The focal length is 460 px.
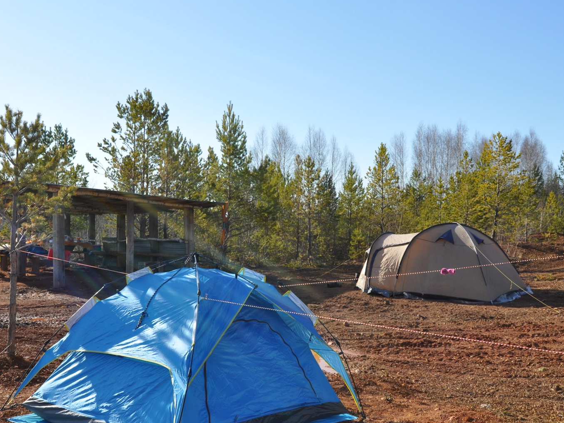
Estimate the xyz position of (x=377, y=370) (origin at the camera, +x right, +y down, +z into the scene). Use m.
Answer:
(1.46, 2.42, 6.95)

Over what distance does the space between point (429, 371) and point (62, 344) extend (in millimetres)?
5138

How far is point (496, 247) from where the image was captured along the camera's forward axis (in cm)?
1441

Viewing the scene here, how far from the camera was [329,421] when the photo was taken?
4.77 meters

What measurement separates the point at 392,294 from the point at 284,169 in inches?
1007

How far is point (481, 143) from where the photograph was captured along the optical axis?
49841 millimetres

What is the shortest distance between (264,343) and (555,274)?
17381mm

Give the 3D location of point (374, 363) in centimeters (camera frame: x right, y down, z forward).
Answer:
(149, 244, 735)

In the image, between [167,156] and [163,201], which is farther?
[167,156]

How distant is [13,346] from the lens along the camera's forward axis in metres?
6.82

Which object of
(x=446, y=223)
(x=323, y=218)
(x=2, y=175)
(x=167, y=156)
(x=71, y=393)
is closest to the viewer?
(x=71, y=393)

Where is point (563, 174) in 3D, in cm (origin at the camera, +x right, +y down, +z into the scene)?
(3099, -406, 5113)

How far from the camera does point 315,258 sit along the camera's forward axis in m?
26.6

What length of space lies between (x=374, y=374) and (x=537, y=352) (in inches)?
119

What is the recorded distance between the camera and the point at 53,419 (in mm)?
4581

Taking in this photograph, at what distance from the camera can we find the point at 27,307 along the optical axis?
11.1 meters

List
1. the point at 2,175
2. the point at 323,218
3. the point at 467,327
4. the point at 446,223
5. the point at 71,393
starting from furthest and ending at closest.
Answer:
1. the point at 323,218
2. the point at 446,223
3. the point at 467,327
4. the point at 2,175
5. the point at 71,393

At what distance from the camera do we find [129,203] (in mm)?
15230

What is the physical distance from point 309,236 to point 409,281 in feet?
39.1

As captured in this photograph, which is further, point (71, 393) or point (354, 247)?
point (354, 247)

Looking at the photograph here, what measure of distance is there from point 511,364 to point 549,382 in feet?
3.22

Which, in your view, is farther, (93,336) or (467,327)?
(467,327)

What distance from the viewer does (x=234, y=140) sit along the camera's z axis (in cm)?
2203
